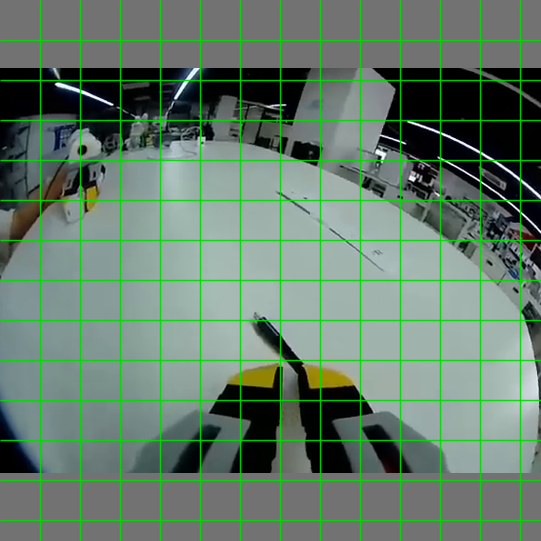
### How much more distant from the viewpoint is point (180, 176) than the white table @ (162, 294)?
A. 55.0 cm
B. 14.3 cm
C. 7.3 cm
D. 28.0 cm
D

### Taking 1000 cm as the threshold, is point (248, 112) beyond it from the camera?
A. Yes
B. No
B

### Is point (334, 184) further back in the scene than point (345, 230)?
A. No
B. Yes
B

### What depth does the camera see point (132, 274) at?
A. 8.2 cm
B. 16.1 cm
B

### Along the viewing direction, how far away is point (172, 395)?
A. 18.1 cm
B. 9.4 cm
B

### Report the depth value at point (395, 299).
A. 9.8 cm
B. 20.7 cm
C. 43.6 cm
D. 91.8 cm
B

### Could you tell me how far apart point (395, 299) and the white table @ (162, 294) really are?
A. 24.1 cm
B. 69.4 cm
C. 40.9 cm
A

